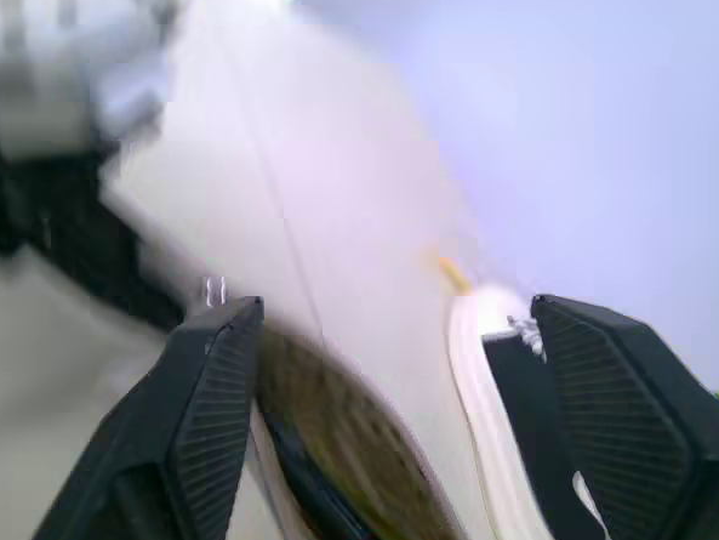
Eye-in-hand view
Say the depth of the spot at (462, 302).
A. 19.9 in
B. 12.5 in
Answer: A. 19.9 in
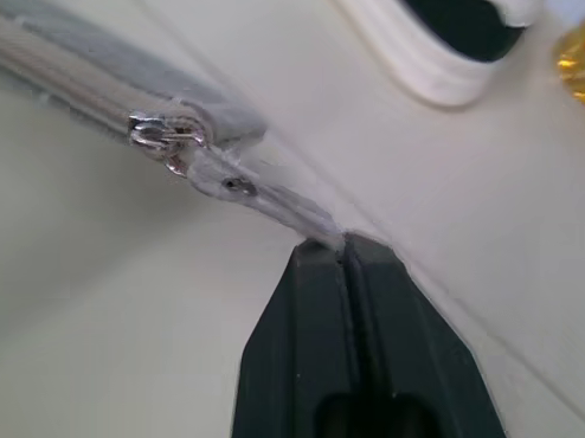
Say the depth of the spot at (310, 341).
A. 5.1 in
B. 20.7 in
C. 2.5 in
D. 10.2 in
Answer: C. 2.5 in
